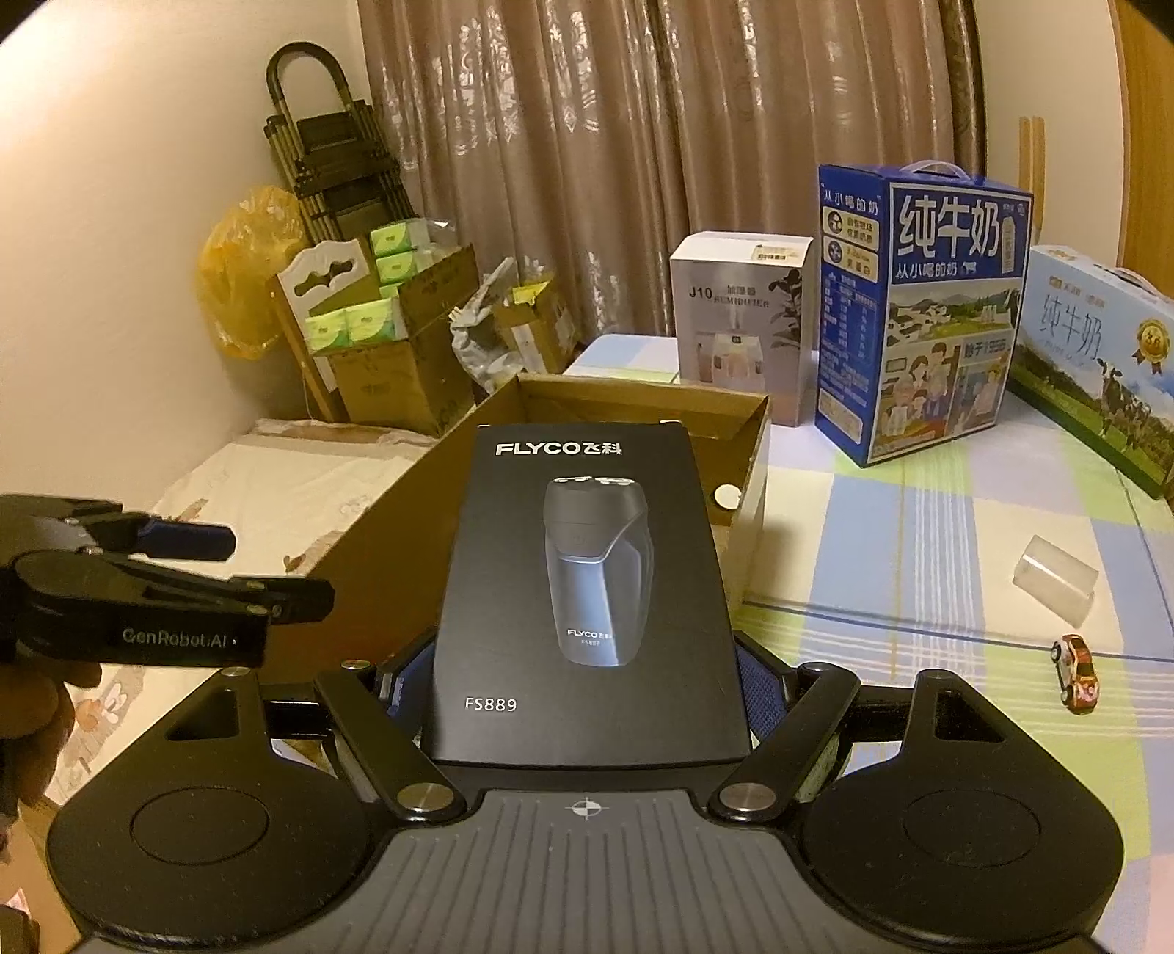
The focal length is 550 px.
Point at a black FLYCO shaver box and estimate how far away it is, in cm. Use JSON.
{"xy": [585, 643], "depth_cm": 12.1}
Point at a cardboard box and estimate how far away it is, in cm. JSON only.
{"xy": [923, 253], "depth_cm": 36.0}
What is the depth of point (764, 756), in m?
0.065
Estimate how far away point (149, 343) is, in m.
1.098
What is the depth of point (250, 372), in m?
1.422
